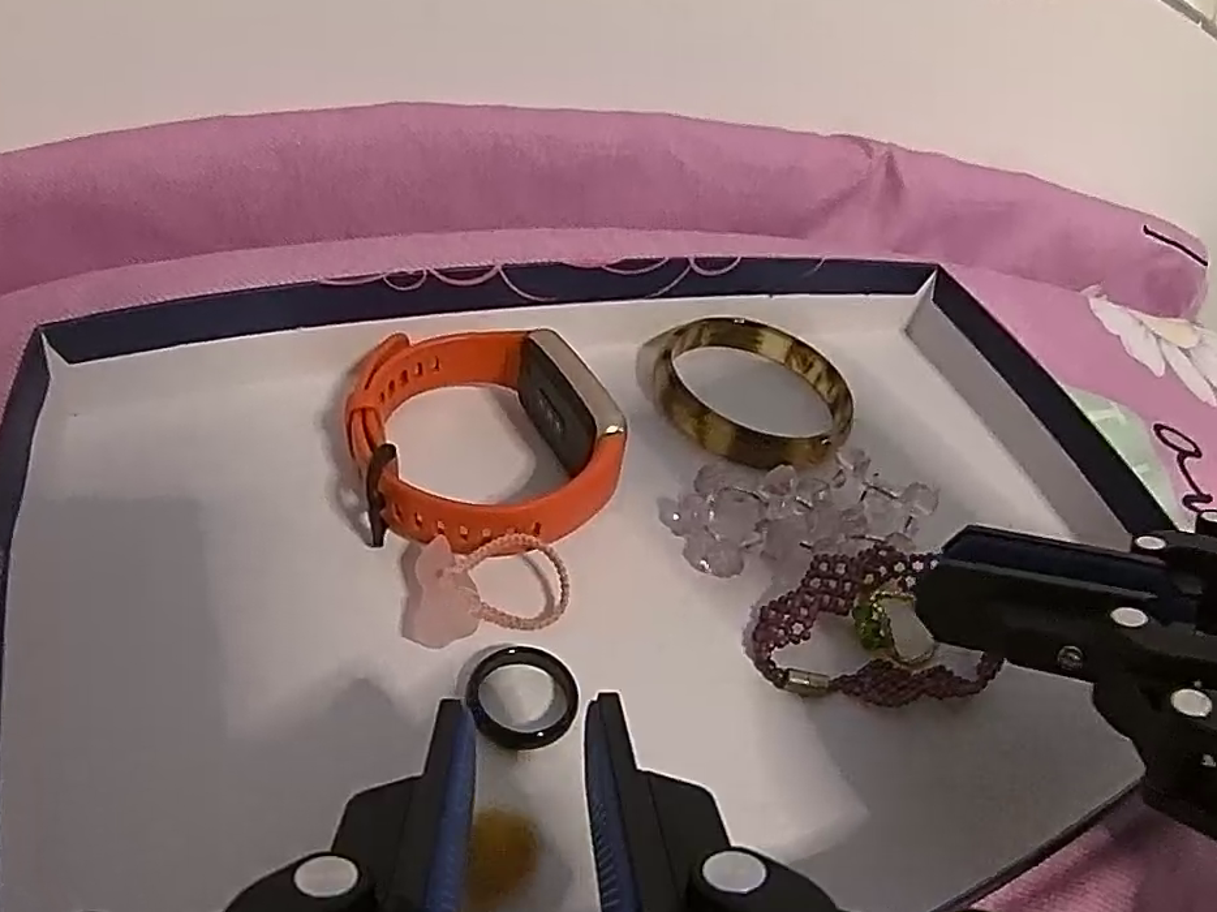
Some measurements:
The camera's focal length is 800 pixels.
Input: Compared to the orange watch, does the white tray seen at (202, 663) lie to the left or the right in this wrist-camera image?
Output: left
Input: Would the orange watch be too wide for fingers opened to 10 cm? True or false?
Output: false
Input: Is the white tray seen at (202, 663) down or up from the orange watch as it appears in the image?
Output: down
